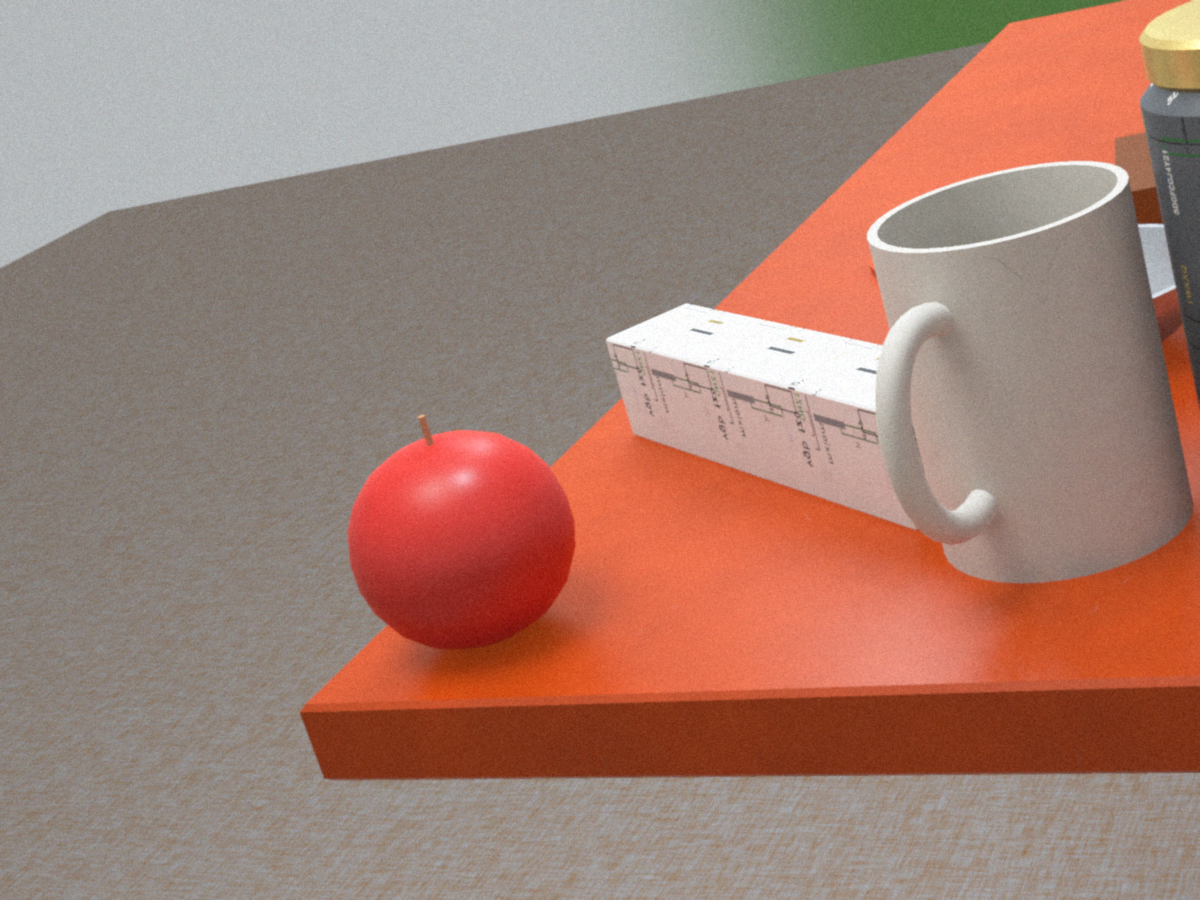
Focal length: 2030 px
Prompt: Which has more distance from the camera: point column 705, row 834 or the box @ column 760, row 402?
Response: point column 705, row 834

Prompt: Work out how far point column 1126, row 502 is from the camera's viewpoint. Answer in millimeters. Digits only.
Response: 603

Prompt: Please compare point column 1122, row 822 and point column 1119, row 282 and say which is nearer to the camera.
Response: point column 1119, row 282

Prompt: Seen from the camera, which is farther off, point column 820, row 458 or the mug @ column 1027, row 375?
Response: point column 820, row 458

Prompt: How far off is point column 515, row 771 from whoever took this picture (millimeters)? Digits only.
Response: 651

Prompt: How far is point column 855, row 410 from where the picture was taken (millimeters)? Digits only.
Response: 675

